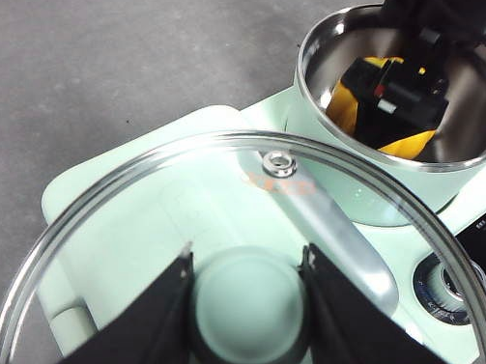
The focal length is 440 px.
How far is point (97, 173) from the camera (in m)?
0.314
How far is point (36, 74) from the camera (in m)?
0.479
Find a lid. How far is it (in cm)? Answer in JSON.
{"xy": [208, 260], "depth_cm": 10.8}
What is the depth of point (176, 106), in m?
0.466
